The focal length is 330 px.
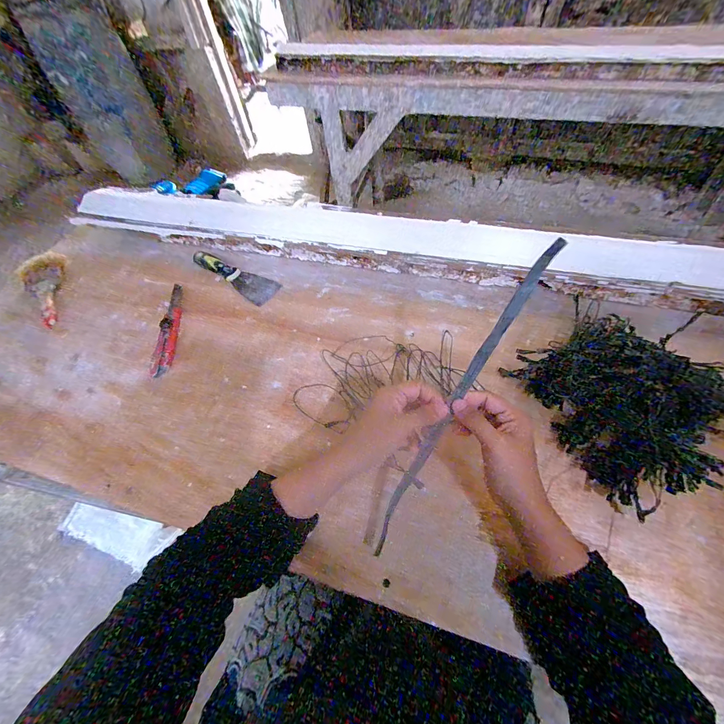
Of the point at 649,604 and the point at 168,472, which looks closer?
the point at 649,604

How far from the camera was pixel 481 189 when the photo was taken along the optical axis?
2.11m

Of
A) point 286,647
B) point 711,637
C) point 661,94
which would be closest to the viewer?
point 711,637

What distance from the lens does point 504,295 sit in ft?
1.71

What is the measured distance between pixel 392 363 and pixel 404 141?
2043mm

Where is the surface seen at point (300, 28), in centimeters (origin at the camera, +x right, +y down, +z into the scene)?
(-31.9, -172.6, 169.3)

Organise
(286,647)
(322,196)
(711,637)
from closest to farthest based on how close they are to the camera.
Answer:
1. (711,637)
2. (286,647)
3. (322,196)

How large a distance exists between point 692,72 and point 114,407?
1595mm

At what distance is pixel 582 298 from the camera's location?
0.50 meters

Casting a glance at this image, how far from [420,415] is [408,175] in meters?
2.19

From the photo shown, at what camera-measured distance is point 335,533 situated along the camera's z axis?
358 millimetres

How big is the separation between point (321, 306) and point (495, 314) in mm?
279

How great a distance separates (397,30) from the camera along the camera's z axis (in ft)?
5.35

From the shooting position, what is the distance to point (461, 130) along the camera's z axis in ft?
6.42

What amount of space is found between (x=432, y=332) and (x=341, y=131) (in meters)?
1.12

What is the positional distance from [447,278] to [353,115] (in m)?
0.99

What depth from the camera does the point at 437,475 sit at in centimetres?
37.9

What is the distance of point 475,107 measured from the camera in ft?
3.46

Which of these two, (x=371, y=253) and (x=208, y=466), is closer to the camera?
(x=208, y=466)

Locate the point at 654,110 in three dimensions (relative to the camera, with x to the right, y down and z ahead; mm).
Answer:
(839, -720, 939)

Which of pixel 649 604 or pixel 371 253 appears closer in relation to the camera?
pixel 649 604

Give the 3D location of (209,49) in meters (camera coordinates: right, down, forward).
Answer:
(-0.918, -1.876, 1.964)

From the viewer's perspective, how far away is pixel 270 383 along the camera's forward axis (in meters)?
0.48
